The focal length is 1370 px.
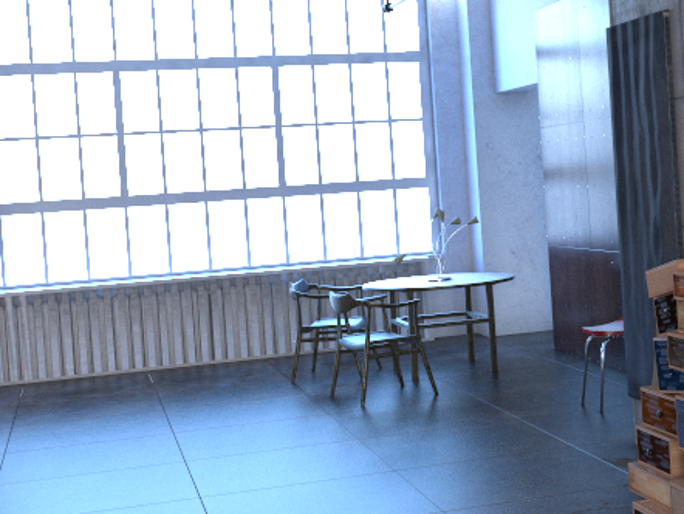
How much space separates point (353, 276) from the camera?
45.9 ft

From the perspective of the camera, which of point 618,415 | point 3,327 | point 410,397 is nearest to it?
point 618,415

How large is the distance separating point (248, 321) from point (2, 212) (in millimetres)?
2511

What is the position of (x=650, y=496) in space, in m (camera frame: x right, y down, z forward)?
(1.38, 1.08, 6.09)

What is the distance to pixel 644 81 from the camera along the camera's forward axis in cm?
746

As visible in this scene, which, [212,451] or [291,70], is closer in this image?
[212,451]

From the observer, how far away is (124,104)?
13858 millimetres

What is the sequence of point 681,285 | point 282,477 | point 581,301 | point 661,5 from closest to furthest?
1. point 681,285
2. point 661,5
3. point 282,477
4. point 581,301

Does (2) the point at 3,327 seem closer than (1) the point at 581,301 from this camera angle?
No

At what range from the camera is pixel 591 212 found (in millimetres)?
11412

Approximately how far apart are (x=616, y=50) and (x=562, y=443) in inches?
95.5

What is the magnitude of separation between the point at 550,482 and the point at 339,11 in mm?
7847

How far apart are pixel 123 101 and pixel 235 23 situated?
1.34 metres

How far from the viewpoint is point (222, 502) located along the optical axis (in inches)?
303

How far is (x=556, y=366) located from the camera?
11626mm

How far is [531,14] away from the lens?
12.7 meters

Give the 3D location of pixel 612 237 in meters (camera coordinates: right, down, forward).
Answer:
(2.19, -0.15, 11.00)

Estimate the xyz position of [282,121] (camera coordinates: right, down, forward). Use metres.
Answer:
(-0.59, -1.37, 14.13)

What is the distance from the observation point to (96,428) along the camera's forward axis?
10548mm

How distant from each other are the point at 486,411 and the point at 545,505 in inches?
113

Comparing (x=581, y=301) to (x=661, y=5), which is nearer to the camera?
(x=661, y=5)

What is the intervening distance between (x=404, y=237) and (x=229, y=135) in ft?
6.77

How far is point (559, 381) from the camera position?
35.4 ft
